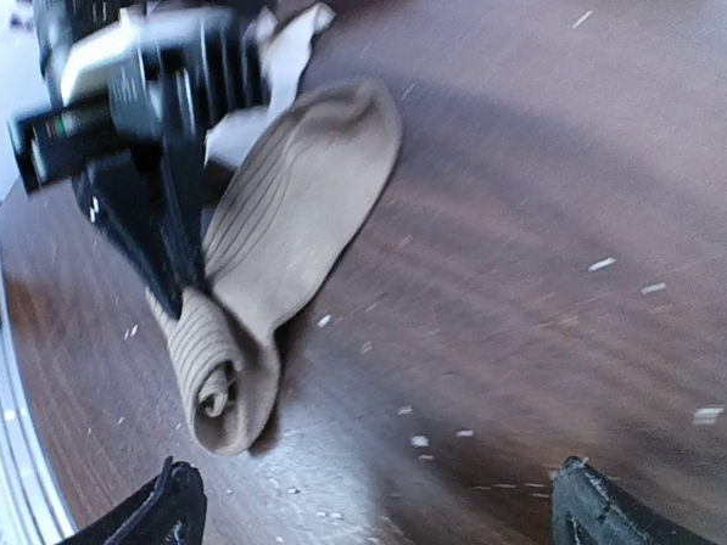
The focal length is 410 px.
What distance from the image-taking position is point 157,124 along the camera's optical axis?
0.081 meters

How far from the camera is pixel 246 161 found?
195 millimetres

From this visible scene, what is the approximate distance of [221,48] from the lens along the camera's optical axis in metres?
0.082

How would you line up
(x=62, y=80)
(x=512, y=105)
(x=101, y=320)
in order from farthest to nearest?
1. (x=101, y=320)
2. (x=512, y=105)
3. (x=62, y=80)

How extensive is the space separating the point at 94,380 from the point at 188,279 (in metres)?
0.112

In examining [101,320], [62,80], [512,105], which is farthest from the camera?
[101,320]

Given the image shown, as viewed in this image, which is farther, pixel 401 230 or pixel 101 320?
pixel 101 320

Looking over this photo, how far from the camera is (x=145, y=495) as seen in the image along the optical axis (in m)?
0.073

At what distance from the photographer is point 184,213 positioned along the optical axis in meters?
0.159

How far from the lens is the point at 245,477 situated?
0.494ft

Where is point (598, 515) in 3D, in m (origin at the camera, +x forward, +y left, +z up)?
(0.068, -0.050, -0.052)

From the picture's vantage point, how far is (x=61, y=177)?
0.122 metres

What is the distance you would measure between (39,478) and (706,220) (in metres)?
0.399

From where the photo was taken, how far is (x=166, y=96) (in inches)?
3.09

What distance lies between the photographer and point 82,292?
0.248 m

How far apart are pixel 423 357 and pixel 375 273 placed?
0.040 meters

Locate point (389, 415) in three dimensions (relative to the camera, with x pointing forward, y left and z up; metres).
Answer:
(0.140, -0.009, -0.051)

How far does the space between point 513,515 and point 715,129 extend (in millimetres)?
179

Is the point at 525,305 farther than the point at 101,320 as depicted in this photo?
No

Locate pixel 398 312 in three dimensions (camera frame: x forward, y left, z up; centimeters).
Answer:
(15.5, -1.3, -1.5)

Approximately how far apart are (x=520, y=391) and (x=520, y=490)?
0.034 metres

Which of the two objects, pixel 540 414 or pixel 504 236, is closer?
pixel 540 414

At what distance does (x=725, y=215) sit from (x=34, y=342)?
436 mm
